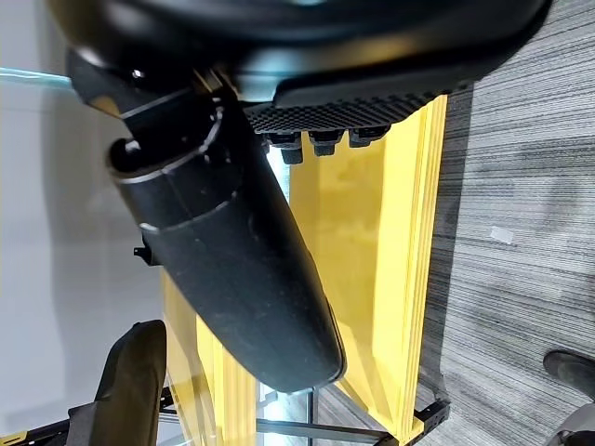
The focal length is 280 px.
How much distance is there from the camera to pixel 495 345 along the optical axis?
61.2 cm

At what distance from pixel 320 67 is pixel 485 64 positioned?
0.101ft

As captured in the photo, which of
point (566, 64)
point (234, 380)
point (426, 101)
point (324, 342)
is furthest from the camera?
point (566, 64)

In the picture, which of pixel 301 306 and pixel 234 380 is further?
pixel 234 380

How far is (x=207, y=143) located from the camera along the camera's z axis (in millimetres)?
53

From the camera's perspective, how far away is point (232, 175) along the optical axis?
0.057 meters

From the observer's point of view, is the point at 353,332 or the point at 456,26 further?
the point at 353,332

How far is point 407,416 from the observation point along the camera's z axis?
60.4 centimetres

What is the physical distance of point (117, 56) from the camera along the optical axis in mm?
46

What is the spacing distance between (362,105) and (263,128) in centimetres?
3.2

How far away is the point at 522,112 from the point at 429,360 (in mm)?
614

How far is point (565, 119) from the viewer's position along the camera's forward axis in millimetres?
491

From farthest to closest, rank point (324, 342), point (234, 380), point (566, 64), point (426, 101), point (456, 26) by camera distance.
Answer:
1. point (566, 64)
2. point (234, 380)
3. point (324, 342)
4. point (426, 101)
5. point (456, 26)

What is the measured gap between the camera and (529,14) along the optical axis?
0.045m

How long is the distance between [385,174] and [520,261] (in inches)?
12.98

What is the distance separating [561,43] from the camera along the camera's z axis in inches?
18.90

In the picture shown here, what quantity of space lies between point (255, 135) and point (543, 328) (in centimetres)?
72.2

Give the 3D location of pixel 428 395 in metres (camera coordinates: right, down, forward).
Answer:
(0.352, 0.442, 0.745)

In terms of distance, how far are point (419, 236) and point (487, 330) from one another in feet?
1.006

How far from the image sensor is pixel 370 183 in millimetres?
602

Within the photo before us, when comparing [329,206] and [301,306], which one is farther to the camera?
[329,206]

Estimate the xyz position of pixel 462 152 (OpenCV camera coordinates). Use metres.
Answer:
(0.377, -0.179, 0.634)

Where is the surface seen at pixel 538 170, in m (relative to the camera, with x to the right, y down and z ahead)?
(0.463, -0.116, 0.530)
